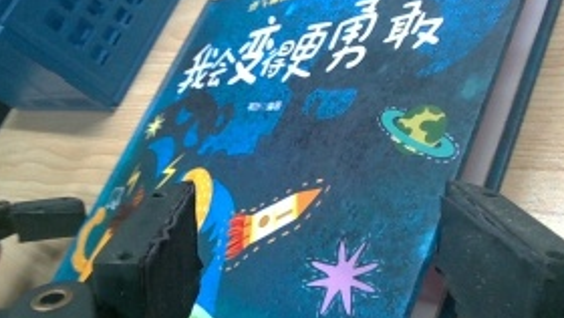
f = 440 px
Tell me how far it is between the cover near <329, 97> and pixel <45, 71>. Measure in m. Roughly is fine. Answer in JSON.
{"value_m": 0.23}
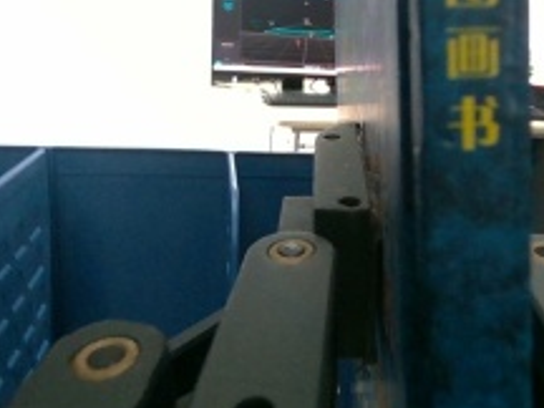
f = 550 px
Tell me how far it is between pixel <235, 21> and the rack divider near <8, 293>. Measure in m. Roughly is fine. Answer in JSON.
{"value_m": 1.50}
